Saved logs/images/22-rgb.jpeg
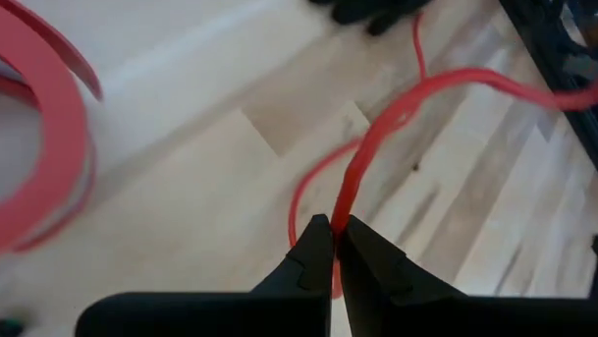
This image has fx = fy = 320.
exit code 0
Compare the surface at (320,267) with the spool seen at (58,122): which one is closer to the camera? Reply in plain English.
I'd say the surface at (320,267).
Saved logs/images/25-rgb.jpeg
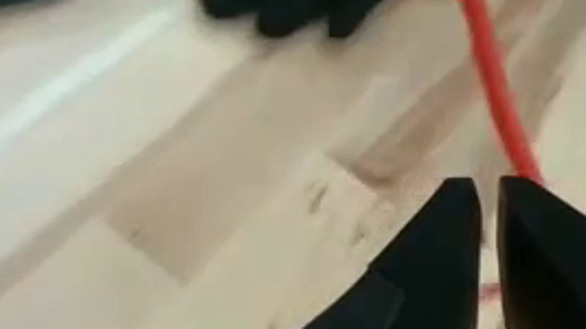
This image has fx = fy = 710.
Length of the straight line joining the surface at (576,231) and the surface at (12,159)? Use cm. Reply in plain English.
24.2 cm or so.
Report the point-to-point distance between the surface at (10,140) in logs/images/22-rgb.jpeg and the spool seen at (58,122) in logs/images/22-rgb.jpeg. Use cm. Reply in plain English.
My estimate is 6.3 cm.
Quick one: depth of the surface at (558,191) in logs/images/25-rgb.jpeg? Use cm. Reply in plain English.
The depth is 33.3 cm.
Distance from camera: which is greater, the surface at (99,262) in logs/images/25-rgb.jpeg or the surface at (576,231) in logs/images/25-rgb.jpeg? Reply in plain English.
That's the surface at (99,262) in logs/images/25-rgb.jpeg.
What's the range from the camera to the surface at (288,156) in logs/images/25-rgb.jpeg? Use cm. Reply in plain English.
Somewhere near 30.9 cm.
